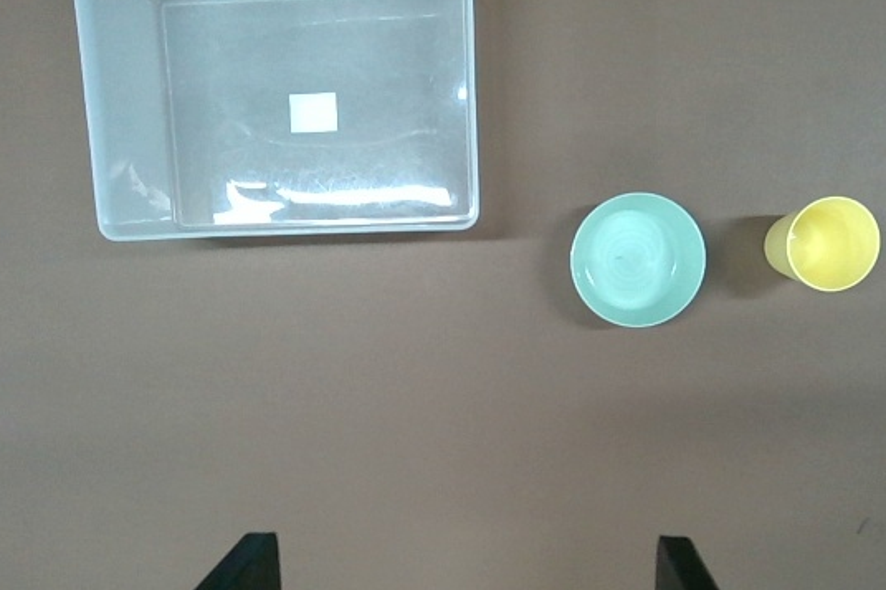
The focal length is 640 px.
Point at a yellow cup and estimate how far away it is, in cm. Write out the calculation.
Pixel: (833, 245)
Opposite edges: (804, 208), (846, 290)
Apparent size = sqrt((846 - 804)^2 + (290 - 208)^2) = 92 px
Actual size ≈ 8.2 cm
Distance from the camera = focal length * actual size / apparent size = 640 * 8.2 / 92 = 57.0 cm
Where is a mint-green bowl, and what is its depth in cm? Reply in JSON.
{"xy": [635, 260], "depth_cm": 61.0}
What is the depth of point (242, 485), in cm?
65.1
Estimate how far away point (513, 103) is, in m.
0.600
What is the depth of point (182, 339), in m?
0.636
